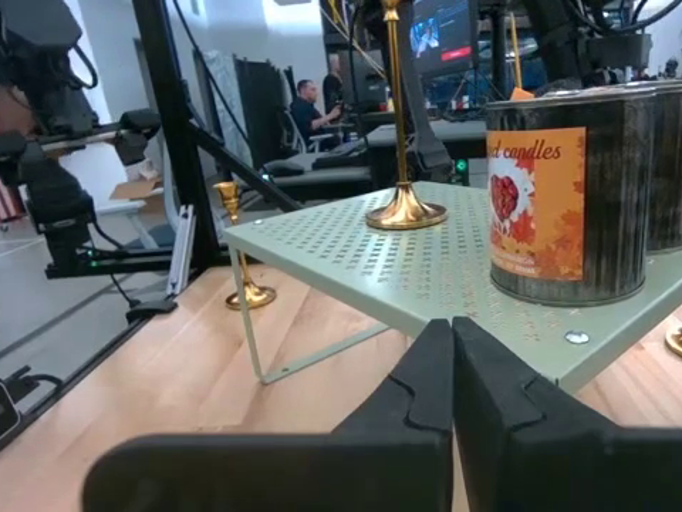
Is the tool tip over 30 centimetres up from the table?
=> Nope.
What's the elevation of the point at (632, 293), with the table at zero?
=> Its height is 15.7 centimetres.
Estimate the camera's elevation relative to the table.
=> It's 25.3 centimetres up.
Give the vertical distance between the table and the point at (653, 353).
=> It's 0.0 centimetres up.
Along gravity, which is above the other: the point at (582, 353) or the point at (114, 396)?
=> The point at (582, 353) is higher.
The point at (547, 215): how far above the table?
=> It's 19.7 centimetres up.
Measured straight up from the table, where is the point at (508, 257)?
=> It's 17.4 centimetres up.
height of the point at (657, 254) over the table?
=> Its height is 15.6 centimetres.
